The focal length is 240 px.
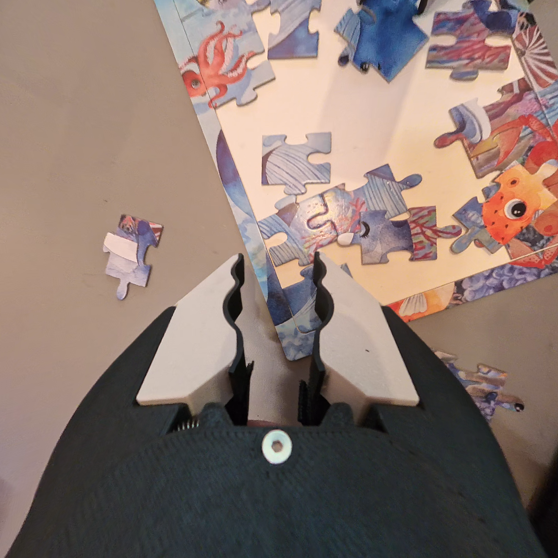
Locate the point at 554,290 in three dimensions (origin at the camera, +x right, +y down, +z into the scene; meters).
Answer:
(0.169, 0.007, 0.146)

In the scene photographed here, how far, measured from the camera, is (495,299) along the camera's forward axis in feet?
0.494

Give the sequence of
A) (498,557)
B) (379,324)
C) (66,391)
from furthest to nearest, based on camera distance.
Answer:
(66,391), (379,324), (498,557)

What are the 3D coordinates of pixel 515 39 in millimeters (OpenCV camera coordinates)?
(146, -148, 148)

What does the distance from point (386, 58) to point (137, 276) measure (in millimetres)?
226

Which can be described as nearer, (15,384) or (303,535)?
(303,535)

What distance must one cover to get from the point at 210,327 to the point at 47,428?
214 mm

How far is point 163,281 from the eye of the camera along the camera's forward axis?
0.177m

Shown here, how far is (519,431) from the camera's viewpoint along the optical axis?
148 millimetres

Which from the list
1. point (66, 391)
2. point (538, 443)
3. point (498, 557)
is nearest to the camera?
point (498, 557)

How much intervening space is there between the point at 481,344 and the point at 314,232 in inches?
5.04

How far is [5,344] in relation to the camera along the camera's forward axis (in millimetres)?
192

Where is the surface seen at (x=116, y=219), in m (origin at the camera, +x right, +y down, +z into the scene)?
(-0.122, -0.045, 0.181)

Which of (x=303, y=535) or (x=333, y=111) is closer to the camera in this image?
(x=303, y=535)

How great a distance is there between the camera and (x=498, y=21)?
5.83 inches

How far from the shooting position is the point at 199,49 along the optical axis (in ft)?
0.566

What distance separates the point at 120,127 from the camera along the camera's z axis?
18.0cm

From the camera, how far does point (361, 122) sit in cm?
16.0

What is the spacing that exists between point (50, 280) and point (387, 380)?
24.2cm

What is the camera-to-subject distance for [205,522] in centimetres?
4.0

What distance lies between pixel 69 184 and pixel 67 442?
205mm

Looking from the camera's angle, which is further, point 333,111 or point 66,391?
point 66,391

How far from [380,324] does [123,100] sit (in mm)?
233
